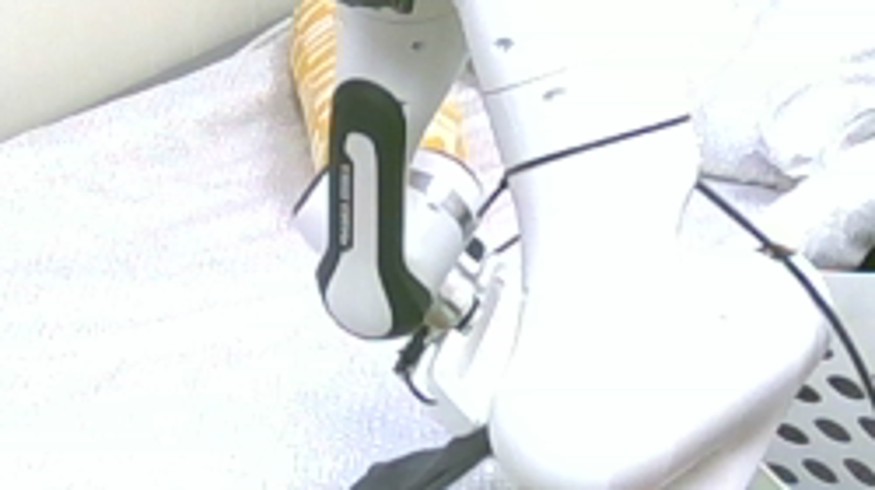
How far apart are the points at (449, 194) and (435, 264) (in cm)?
6.4
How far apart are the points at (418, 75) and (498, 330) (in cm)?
37.9
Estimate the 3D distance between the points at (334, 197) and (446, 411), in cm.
26.4
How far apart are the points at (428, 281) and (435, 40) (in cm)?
22.8
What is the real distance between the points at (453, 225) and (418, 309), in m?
0.084
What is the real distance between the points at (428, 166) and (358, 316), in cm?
14.7
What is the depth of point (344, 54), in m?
1.009
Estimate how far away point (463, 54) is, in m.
1.005
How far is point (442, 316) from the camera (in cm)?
126.6
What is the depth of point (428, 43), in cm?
97.9
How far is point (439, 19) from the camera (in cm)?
96.6
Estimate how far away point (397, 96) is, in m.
0.998
